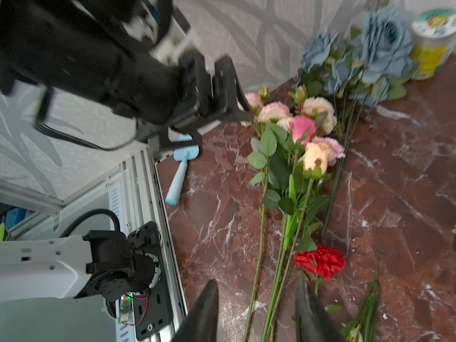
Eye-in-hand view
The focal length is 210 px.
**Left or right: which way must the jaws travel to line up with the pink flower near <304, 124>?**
Right.

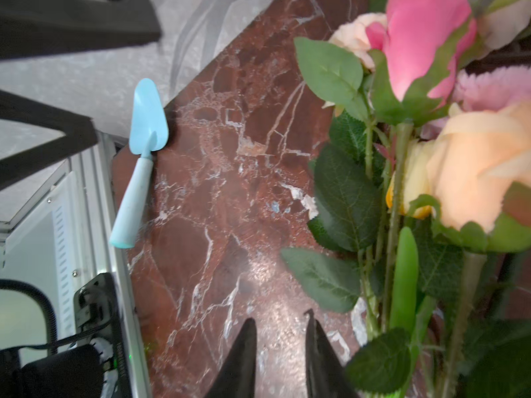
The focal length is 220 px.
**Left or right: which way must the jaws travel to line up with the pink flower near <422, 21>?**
Right.

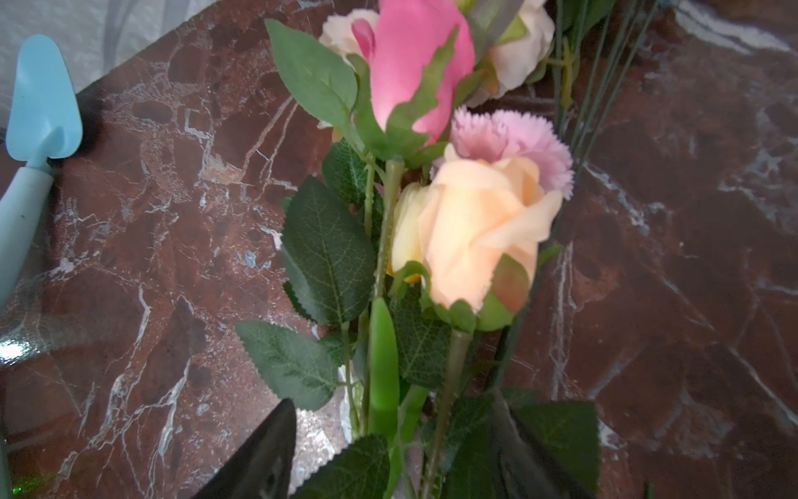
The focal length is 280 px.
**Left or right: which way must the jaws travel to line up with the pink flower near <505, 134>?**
Right.

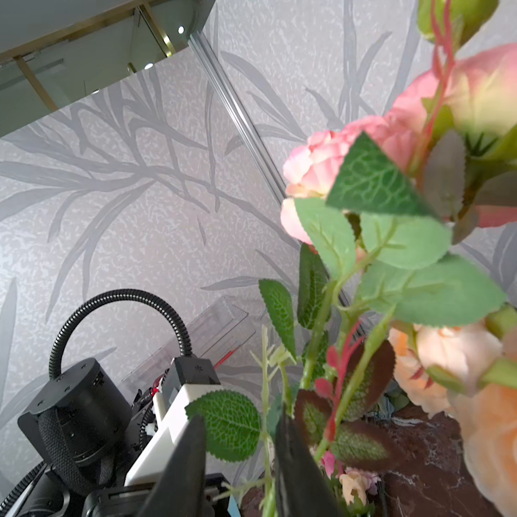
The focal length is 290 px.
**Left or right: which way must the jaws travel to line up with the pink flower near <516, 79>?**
Right.

